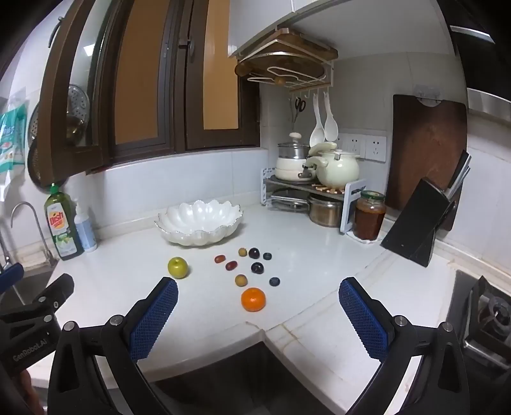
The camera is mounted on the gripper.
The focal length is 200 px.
Does moving the green apple at (177,267) a short way to the right in the image take it farther from the knife block at (421,220)? Answer in JSON. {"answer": "no"}
Suppose the right arm holds the green apple at (177,267) and the left arm holds the jar at (368,215), each across its width. Which arm has its fingers farther apart, left arm or right arm? Answer in JSON. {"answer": "left arm"}
If you had to point to where the green apple at (177,267) is, would you point right or left of centre? Answer in JSON. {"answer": "left"}
To carry something from the orange mandarin at (253,299) over to the knife block at (421,220), which direction in the camera image does the arm travel, right or left? Answer in JSON. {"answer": "right"}
Would the jar at (368,215) have to move leftward in the picture to reach its centre? Answer in JSON. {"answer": "yes"}
If the jar at (368,215) should be pushed toward the orange mandarin at (253,299), do the fingers go on its left or right side in the camera image? Answer in JSON. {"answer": "right"}
